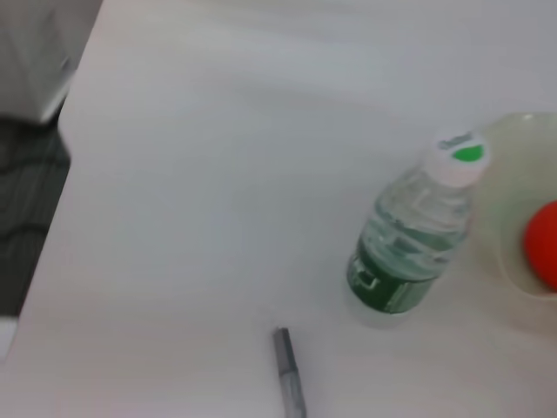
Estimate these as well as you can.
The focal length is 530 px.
[request] Which object, point 5,258 or point 298,160, has more distance to the camera?
[reply] Point 5,258.
[request] Is point 414,288 at less than 0.7 m from the camera?
[reply] Yes.
[request] which one is more distant point 222,360 or point 452,162
[reply] Point 222,360.
[request] How far from point 452,162 is point 414,288?
[reply] 0.107 m.
